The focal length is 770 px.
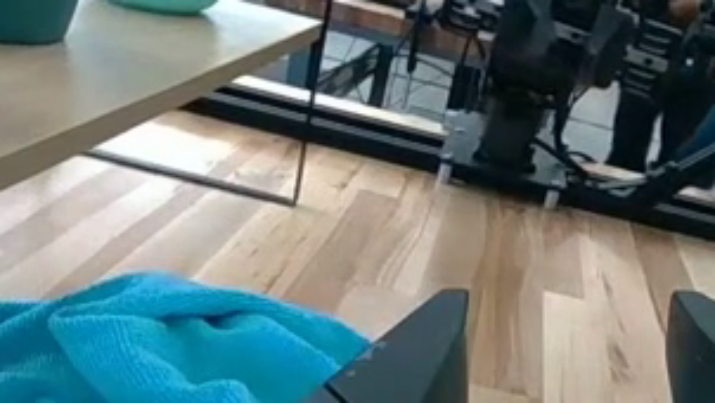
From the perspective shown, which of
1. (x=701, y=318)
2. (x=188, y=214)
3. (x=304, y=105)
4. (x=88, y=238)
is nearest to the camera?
(x=701, y=318)

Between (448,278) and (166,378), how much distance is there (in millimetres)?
275

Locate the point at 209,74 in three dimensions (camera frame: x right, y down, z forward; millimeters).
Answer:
(-69, -61, 390)

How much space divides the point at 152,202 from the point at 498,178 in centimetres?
31.9

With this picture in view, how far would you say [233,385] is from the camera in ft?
1.03

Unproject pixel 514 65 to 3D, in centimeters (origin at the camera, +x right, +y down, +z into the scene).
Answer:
(14.7, -12.8, 70.4)

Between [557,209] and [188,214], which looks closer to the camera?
[188,214]

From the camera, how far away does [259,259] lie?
1.760 feet

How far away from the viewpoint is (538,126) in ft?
2.42

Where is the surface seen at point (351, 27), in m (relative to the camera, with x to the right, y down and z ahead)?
(-0.007, -0.400, 1.798)

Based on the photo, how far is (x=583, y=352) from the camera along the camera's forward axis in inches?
18.98

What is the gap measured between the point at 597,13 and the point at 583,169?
22.5cm

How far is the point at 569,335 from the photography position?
499 millimetres

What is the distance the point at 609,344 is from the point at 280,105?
0.46 meters

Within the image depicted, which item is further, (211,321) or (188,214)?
(188,214)

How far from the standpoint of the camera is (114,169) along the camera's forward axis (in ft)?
2.08

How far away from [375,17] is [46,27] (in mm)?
1457

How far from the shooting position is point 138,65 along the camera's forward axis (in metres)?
0.37

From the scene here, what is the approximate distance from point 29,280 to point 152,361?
177mm

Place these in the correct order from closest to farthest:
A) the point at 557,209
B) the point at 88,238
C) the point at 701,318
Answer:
the point at 701,318 → the point at 88,238 → the point at 557,209

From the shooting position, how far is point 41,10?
1.199 ft

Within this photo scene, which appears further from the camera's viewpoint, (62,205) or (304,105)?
(304,105)

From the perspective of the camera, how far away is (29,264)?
0.48m
